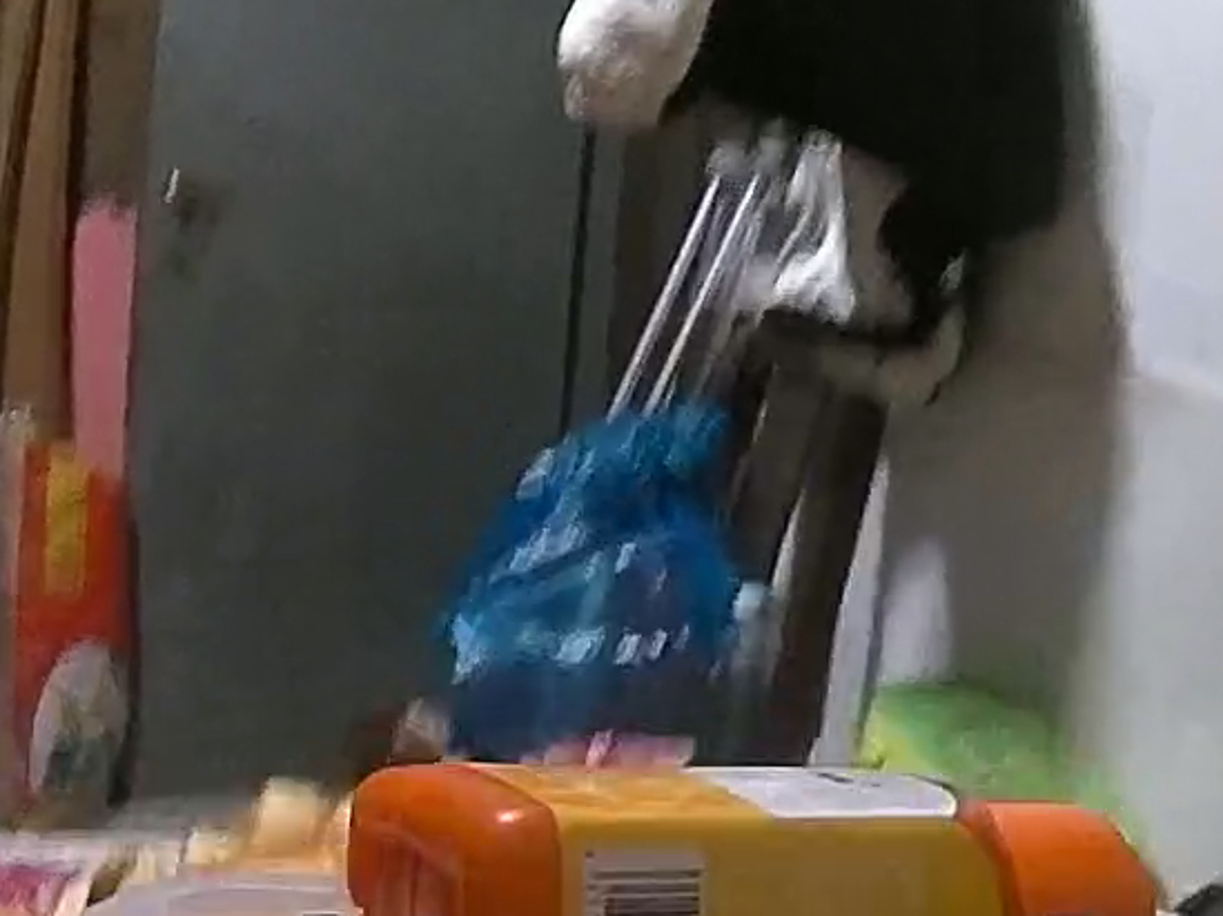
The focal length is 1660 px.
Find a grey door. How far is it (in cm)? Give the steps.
Location: (337, 195)
Opposite edges: (143, 201), (579, 218)
Apparent span = sqrt((579 - 143)^2 + (218 - 201)^2) = 436 px
Physical span ≈ 72.7 cm
Distance = focal length * physical span / apparent span = 1660 * 72.7 / 436 = 276.8 cm
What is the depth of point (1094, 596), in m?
1.387
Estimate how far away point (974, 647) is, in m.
1.569
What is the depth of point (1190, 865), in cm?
125.9
